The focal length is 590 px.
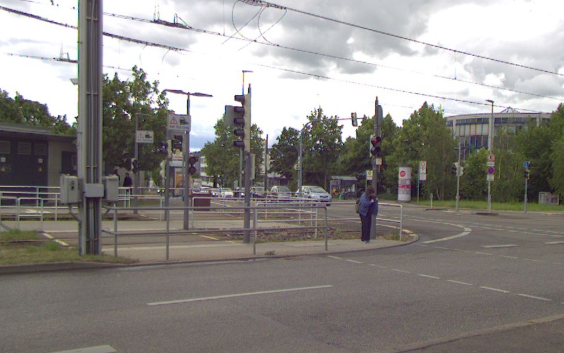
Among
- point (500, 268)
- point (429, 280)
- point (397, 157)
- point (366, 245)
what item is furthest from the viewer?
point (397, 157)

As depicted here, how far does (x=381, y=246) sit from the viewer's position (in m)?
13.8

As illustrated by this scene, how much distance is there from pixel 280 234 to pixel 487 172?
108 feet

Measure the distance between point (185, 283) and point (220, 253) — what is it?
10.4 ft

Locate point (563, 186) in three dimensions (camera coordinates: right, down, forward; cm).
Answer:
(2680, 98, 5636)

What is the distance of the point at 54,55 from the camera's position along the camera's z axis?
839 inches

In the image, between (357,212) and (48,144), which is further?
(48,144)

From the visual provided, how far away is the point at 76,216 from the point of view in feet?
36.5

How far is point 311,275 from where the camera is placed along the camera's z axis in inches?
378

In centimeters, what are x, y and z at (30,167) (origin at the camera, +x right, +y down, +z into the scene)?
(-1315, -42, 3073)

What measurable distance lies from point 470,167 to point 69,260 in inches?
2582

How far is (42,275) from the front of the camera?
8866 millimetres

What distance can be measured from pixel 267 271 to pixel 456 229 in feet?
40.4

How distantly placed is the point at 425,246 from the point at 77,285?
8671mm

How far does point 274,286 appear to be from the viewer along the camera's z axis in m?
8.48

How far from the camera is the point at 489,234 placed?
18696 millimetres

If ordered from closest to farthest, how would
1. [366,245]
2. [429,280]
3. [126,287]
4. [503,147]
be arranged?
[126,287] → [429,280] → [366,245] → [503,147]

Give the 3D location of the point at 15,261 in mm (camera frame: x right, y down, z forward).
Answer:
(-4321, 1322, 9466)

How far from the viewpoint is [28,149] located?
30410mm

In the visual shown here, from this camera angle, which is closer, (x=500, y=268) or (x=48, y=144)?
(x=500, y=268)

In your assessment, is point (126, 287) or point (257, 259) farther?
point (257, 259)

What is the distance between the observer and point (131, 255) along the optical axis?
35.3 feet

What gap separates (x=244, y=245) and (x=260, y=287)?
490cm
